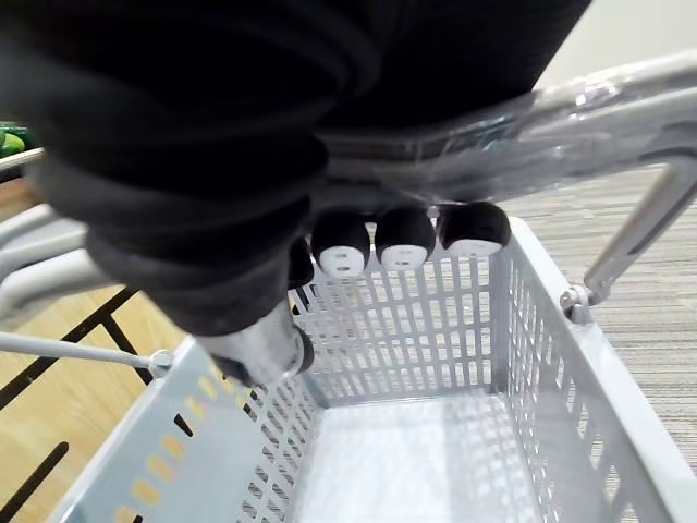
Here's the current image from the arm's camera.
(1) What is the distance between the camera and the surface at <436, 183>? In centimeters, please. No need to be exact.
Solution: ~9 cm
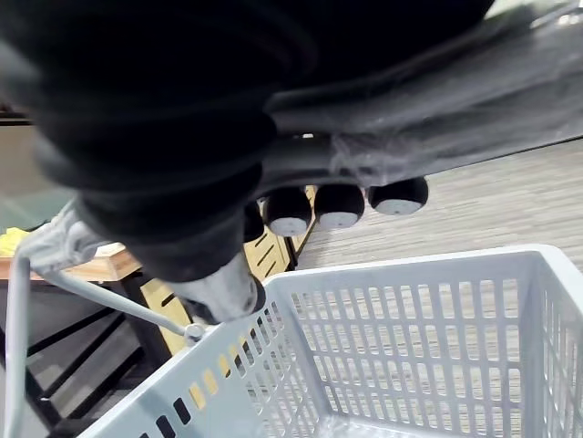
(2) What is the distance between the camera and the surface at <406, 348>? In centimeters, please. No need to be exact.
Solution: ~28 cm
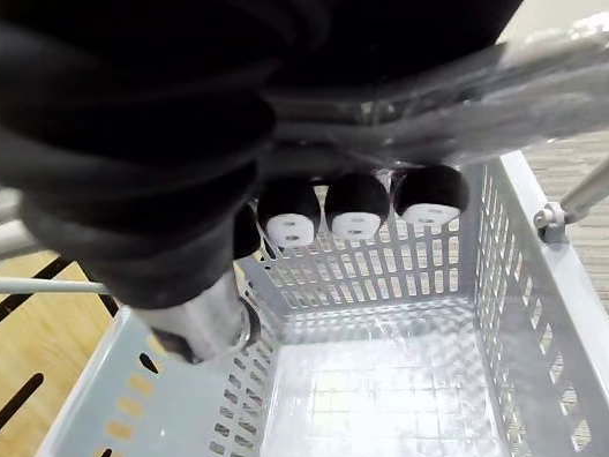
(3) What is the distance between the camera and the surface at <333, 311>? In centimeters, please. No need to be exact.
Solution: ~40 cm
